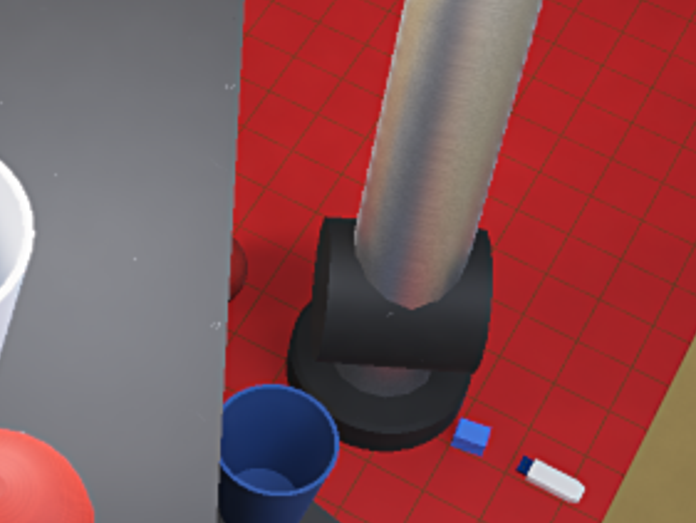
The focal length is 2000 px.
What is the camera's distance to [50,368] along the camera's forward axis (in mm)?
778

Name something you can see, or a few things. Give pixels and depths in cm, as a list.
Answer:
- plug (551,479): 149.8 cm
- cup (273,457): 146.0 cm

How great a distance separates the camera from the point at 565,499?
149.7 cm

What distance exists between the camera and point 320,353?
141.7 centimetres

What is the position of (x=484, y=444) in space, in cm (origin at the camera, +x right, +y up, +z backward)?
(10.0, -13.5, -149.7)

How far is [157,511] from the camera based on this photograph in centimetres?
74.9

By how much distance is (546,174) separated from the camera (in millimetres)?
1676

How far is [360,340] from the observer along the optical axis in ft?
4.617

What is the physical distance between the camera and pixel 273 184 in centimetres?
163.0

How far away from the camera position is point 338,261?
4.577 ft
